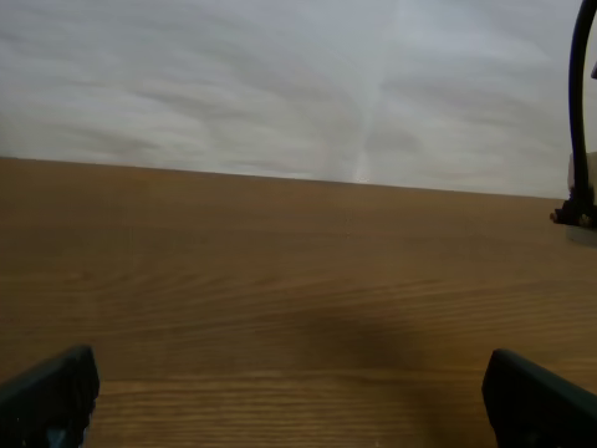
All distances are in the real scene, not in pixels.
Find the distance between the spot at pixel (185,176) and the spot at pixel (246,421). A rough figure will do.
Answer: around 408 mm
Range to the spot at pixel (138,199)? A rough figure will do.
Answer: around 515 mm
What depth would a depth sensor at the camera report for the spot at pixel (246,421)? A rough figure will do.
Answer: around 274 mm
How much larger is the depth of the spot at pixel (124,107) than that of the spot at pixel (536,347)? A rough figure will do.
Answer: around 160 mm
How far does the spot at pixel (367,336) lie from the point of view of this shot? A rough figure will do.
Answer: around 368 mm
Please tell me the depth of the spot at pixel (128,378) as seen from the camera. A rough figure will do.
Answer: around 285 mm
